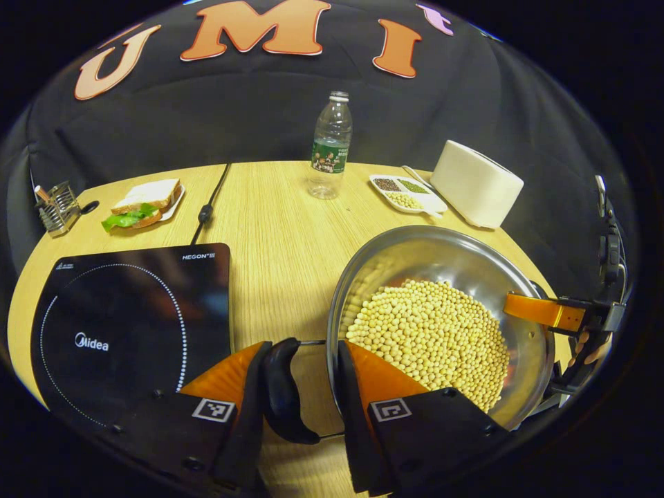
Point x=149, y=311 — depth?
129mm.
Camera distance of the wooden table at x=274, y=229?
276mm.
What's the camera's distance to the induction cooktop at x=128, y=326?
111mm.
